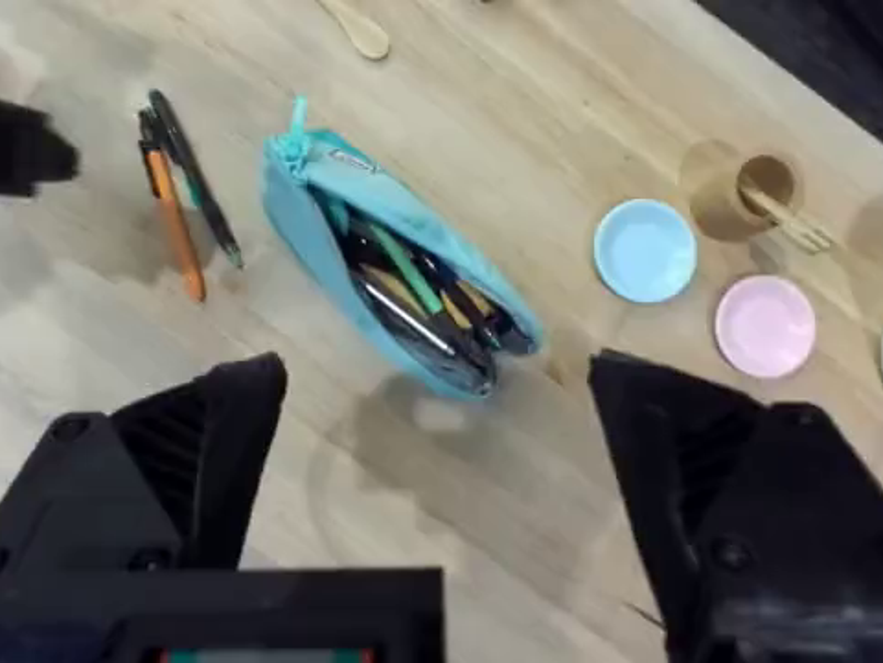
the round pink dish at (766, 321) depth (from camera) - 521 mm
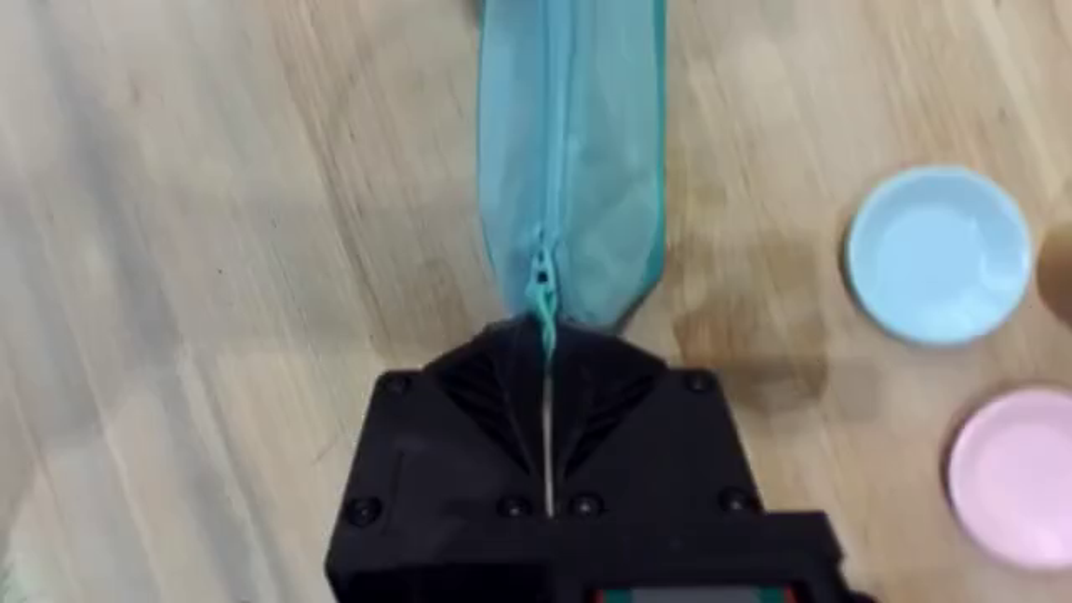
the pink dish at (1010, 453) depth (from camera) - 275 mm
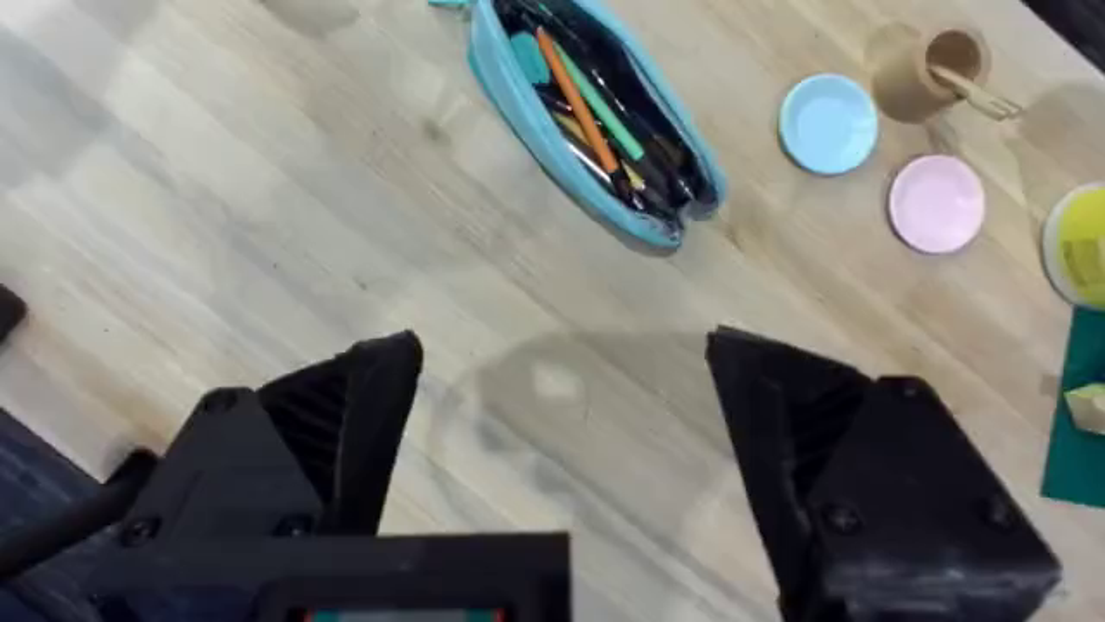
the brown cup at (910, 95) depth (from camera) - 482 mm
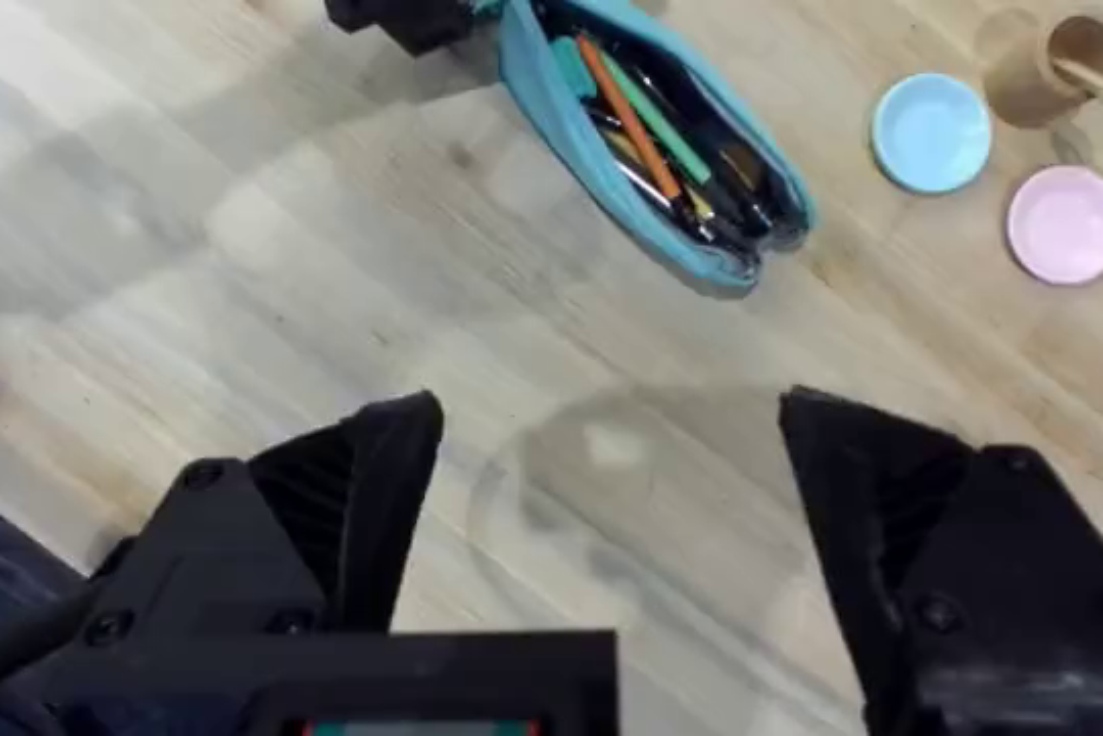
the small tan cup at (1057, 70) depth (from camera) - 465 mm
